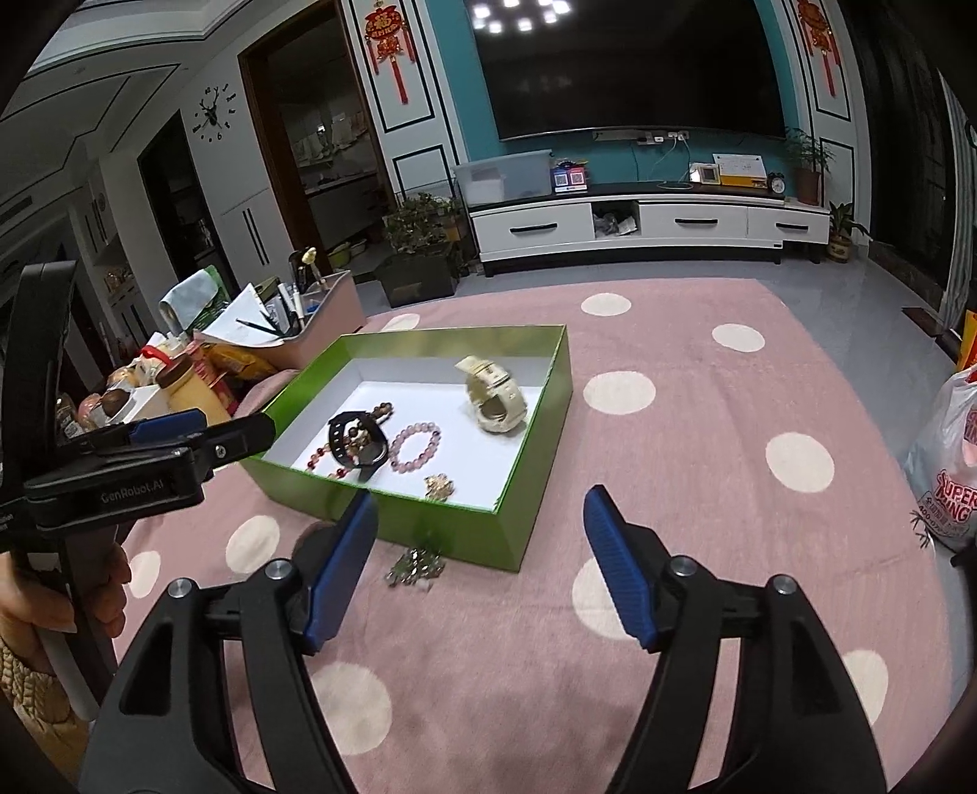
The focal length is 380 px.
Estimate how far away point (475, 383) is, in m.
0.357
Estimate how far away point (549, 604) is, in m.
0.210
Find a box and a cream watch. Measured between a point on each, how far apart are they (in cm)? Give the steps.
Box: at (374, 367), depth ~ 45.3 cm
Cream watch: at (504, 417), depth ~ 33.8 cm
Gap in the image plane ~ 16.3 cm
Depth gap = 45.3 - 33.8 = 11.5 cm
Straight-line distance = sqrt(gap in the image plane**2 + depth gap**2) = sqrt(16.3**2 + 11.5**2) = 19.9 cm
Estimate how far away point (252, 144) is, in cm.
184.9
